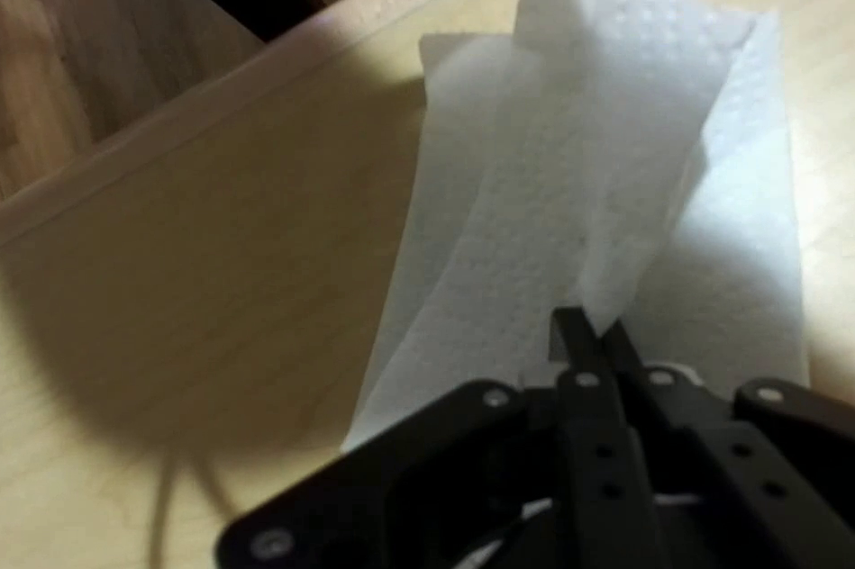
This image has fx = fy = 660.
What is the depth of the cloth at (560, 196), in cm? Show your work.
True size ≈ 10.2 cm
Edge pixels: (408, 211), (791, 175)
Apparent size = √((791 - 408)² + (211 - 175)²) = 385 px
Depth = focal length · true size / apparent size = 660 · 10.2 / 385 = 17.5 cm
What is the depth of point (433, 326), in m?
0.182
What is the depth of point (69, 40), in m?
1.307
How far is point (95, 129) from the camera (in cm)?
125.7
